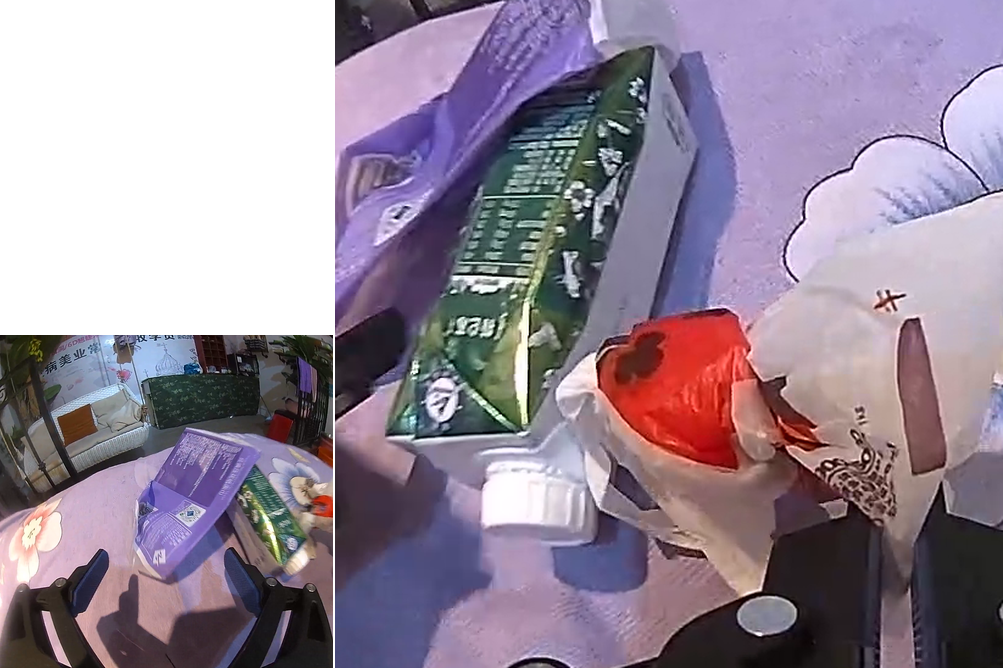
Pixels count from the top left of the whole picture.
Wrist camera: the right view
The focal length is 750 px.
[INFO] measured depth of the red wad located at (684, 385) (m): 0.13
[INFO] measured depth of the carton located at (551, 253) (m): 0.18
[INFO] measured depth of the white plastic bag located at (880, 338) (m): 0.11
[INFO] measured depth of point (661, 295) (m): 0.23
